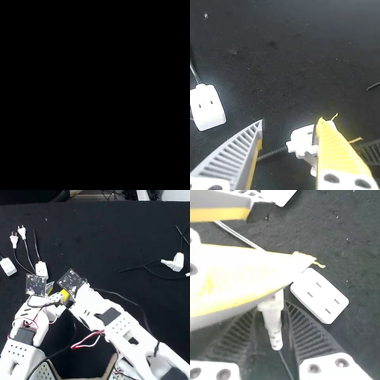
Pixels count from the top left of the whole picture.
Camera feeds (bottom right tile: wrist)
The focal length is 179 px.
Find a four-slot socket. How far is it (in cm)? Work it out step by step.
Position in the image: (320, 300)
Opposite edges: (300, 278), (339, 314)
Size in pixels = √((339 - 300)² + (314 - 278)²) = 53 px
True size ≈ 4.6 cm
Distance from the camera = focal length × true size / size in pixels = 179 × 4.6 / 53 = 15.5 cm
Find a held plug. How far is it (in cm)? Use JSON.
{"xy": [272, 322], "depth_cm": 11.4}
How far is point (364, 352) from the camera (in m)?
0.171
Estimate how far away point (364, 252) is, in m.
0.190
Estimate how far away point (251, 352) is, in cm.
8.9
